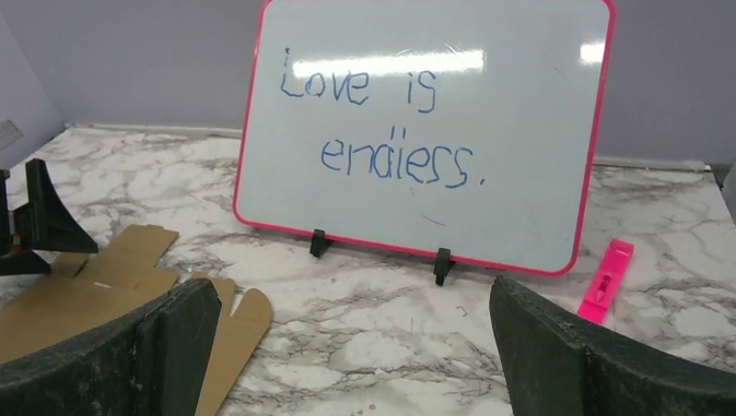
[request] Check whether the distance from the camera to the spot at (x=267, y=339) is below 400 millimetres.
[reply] No
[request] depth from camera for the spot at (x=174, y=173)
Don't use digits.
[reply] Seven hundred sixty-seven millimetres
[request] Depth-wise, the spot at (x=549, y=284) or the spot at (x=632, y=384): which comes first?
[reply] The spot at (x=632, y=384)
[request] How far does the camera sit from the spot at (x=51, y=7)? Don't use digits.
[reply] Eight hundred eight millimetres
